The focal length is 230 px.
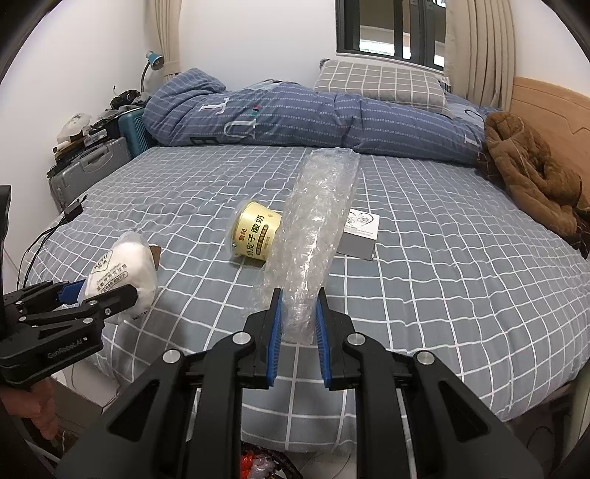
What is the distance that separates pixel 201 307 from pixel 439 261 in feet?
1.170

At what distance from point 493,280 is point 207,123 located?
1072 millimetres

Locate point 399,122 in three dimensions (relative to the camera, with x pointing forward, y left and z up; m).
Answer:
(0.691, -0.359, 0.430)

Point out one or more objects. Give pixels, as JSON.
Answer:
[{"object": "clear bubble wrap", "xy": [316, 228]}, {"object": "brown jacket", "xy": [531, 172]}]

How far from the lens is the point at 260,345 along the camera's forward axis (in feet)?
0.243

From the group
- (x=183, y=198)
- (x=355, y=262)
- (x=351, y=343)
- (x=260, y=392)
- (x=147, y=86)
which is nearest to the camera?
(x=351, y=343)

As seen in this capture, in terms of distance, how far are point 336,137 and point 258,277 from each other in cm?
66.0

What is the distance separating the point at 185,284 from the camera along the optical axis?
0.937ft

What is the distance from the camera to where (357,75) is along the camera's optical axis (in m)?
0.834

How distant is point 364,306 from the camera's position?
0.256 m

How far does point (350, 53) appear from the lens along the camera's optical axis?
0.916 metres

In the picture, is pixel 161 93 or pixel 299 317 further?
pixel 161 93

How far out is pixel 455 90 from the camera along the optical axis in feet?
2.763

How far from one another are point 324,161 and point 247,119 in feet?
2.552

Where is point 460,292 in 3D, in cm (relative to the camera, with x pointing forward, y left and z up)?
(26.6, -23.4, -7.6)

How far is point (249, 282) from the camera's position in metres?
0.293

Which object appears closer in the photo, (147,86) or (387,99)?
(387,99)

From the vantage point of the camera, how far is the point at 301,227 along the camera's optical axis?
0.401 feet
